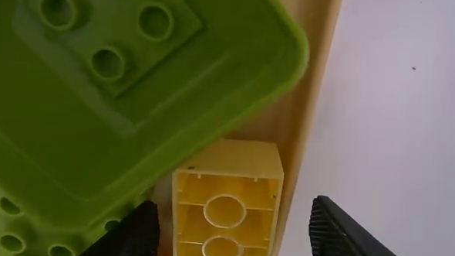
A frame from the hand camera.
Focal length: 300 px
Operator: gap between jaw tips and the hollow yellow block at (x=228, y=160)? [centimeters] Answer in a sentence.
Robot: The gap is 1.8 cm.
